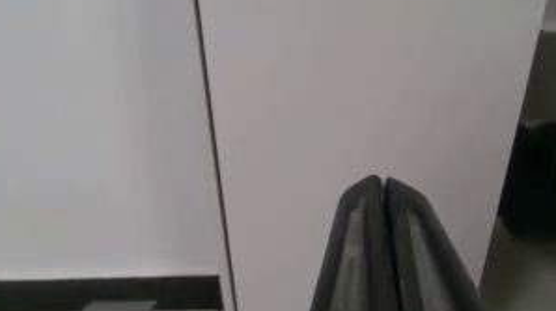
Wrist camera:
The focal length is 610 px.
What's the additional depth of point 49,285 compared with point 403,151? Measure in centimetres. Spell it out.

forty-two centimetres

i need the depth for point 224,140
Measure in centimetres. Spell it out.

fifty centimetres

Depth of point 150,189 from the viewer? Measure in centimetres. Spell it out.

eighty-three centimetres

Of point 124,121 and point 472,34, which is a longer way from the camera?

point 124,121

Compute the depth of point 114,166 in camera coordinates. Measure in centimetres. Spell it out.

eighty-one centimetres

